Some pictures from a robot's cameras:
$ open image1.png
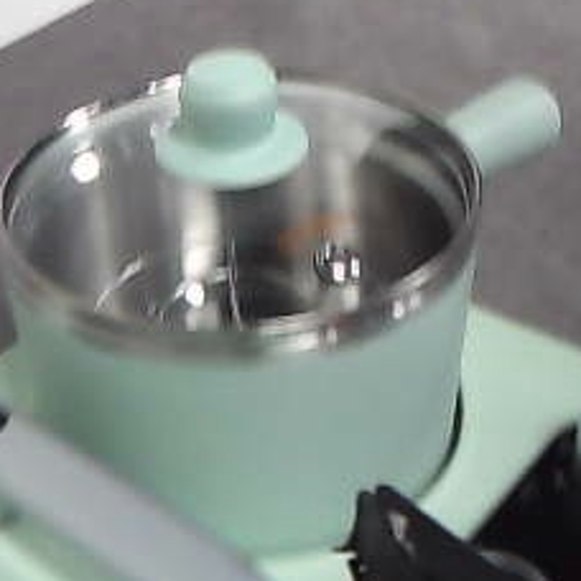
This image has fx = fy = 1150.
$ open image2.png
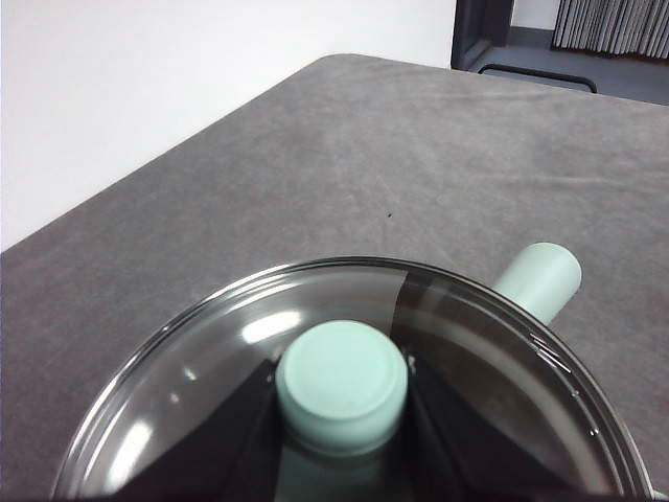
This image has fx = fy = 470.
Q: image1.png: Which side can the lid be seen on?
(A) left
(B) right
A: (A) left
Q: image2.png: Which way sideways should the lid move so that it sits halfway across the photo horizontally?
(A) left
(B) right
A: (A) left
